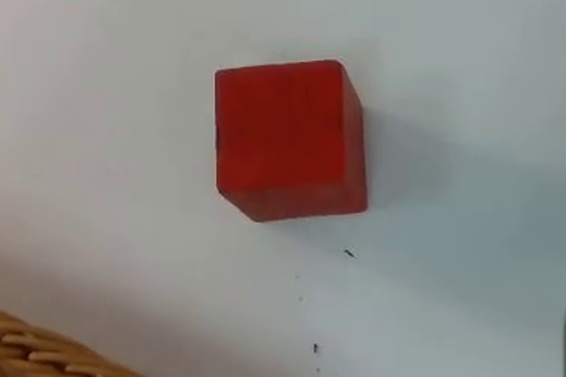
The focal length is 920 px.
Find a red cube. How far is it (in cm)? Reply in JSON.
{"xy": [288, 118], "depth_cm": 34.1}
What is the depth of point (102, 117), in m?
0.405
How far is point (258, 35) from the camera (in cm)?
40.7
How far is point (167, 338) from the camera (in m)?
0.379
